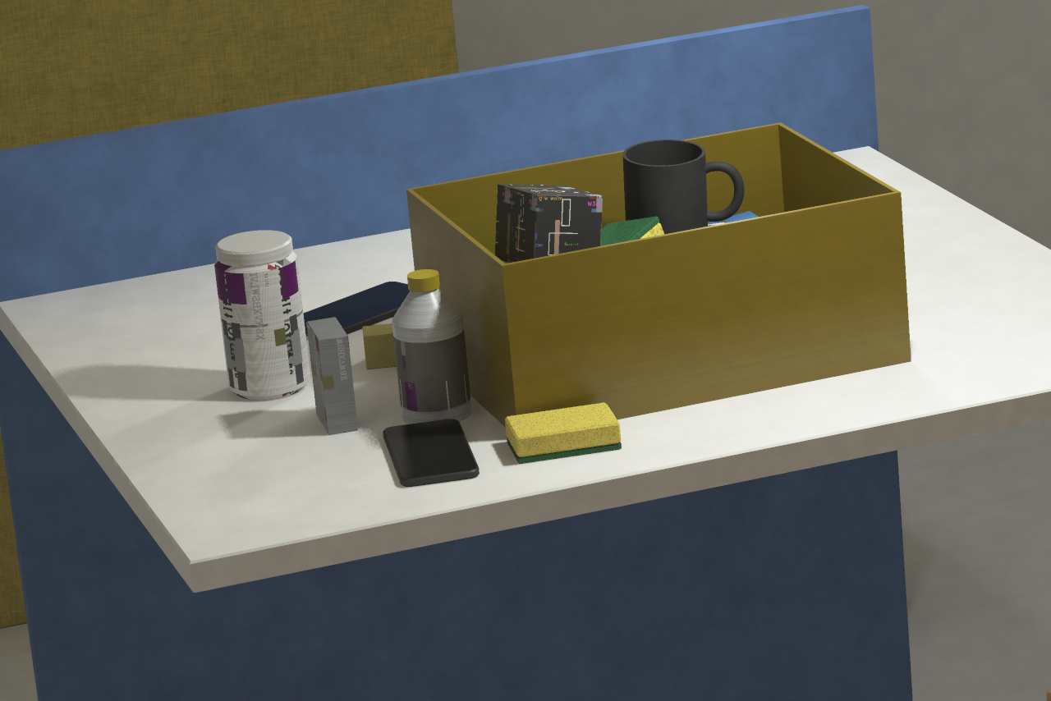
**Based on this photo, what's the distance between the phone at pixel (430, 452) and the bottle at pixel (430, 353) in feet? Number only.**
0.4

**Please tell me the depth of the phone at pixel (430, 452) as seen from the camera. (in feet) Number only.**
12.0

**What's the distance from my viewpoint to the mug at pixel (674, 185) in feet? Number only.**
12.5

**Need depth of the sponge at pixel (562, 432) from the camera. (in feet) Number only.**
11.9

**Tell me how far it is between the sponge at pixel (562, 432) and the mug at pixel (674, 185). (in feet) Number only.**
1.1

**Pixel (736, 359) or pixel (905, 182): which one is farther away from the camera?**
pixel (905, 182)

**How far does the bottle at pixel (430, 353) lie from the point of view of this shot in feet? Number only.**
12.2

